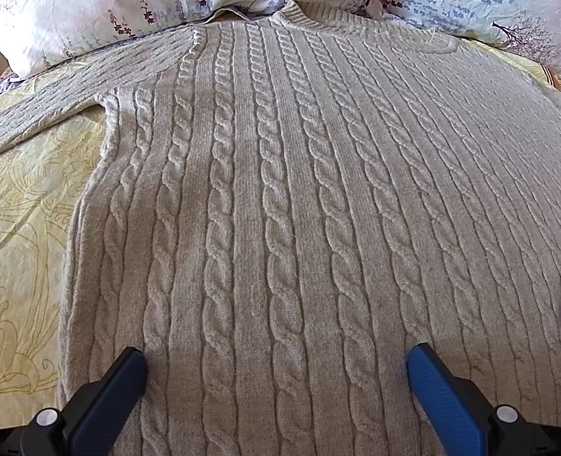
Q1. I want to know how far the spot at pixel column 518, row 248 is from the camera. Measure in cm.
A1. 13.3

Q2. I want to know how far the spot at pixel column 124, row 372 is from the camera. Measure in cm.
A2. 8.5

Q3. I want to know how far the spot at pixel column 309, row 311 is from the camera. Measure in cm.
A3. 11.6

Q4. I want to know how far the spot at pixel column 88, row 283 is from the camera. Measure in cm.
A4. 11.7

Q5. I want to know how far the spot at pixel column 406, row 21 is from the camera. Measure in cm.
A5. 35.4

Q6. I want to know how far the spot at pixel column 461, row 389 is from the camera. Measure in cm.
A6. 7.1

